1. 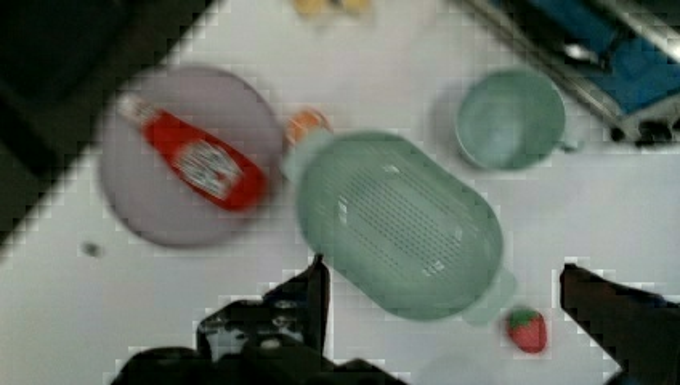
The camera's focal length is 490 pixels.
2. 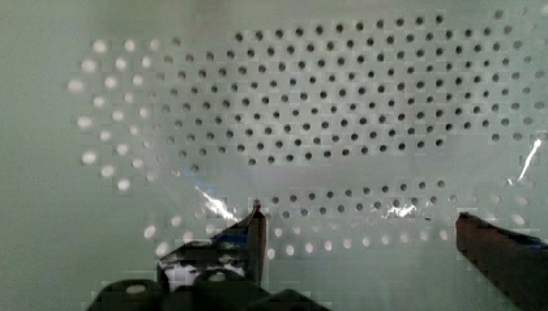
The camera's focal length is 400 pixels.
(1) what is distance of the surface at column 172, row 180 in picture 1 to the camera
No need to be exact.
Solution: 0.62 m
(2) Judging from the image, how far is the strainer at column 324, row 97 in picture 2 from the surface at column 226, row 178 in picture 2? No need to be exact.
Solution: 0.06 m
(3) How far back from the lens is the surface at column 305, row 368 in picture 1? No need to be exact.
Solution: 0.09 m
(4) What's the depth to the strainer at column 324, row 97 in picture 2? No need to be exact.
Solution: 0.19 m
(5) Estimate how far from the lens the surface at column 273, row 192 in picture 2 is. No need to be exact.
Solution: 0.19 m
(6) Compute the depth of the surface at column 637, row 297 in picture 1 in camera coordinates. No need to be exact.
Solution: 0.13 m
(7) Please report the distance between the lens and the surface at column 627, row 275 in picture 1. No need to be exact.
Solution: 0.66 m
